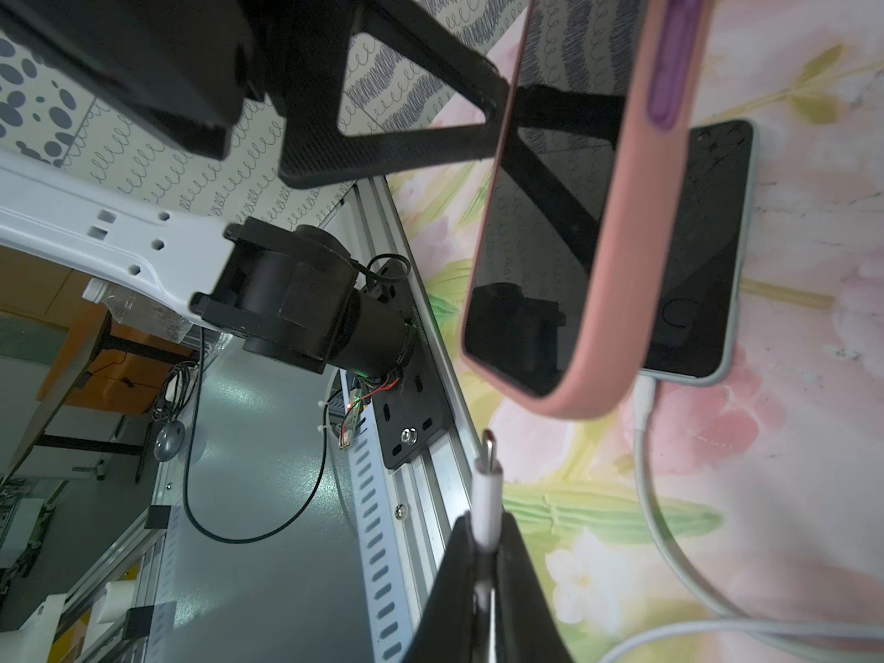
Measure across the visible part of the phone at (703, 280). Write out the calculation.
Physical size ≈ 15.1 cm
Opposite edges: (683, 383), (736, 120)
Size in pixels = √((736 - 683)² + (383 - 120)²) = 268 px
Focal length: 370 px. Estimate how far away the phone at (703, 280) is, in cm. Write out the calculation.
Depth = focal length × physical size / size in pixels = 370 × 15.1 / 268 = 20.8 cm
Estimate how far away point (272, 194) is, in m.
0.52
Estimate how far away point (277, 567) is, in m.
0.35
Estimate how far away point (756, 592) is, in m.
0.15
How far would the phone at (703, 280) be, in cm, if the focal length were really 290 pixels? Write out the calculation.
Depth = focal length × physical size / size in pixels = 290 × 15.1 / 268 = 16.3 cm
